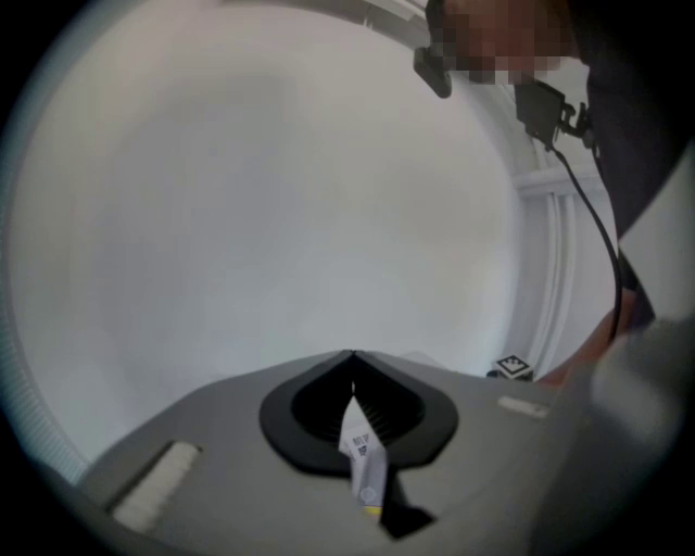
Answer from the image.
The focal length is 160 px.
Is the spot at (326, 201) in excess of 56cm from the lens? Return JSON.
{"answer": false}
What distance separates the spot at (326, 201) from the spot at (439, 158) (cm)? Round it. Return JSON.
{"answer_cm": 53}
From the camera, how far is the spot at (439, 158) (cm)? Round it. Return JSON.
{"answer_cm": 54}
